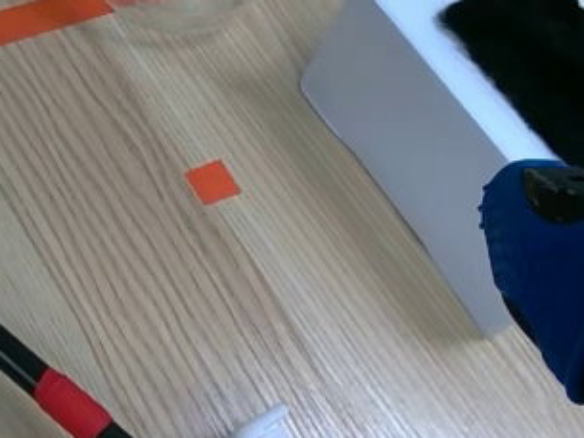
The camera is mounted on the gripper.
Q: What's the depth of point (186,387) in this frame? Answer in millimetres. Digits only.
A: 296
Q: What's the depth of point (579,251) in this frame? Answer in millimetres. Digits only.
A: 94
Q: Could you tell me how far apart point (6,207) and point (25,153) really are? Answer in millimetres. Digits only.
A: 27
Q: Depth to point (83,337), please. Answer in millimetres. Digits only.
A: 291
Q: In this picture, how far from the camera is point (156,291)? Answer in millimetres. Digits only.
A: 309
Q: Depth of point (182,352) from the viewer? Answer in millimetres. Digits only.
A: 301
Q: If I'm looking through this camera, how far away is point (25,153)? Answer in millimetres. Digits only.
A: 317
Q: Estimate the distance from the camera to point (6,207). Answer in millimetres. Digits only.
A: 303
